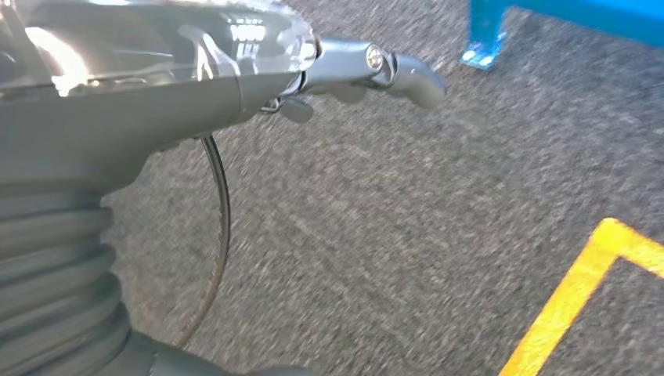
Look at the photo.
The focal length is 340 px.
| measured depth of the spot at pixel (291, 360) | 73.0 centimetres |
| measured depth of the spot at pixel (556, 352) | 60.8 centimetres |
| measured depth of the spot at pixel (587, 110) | 66.2 centimetres |
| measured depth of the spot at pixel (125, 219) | 91.1 centimetres |
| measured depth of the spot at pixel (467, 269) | 67.5 centimetres |
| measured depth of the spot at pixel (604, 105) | 65.5 centimetres |
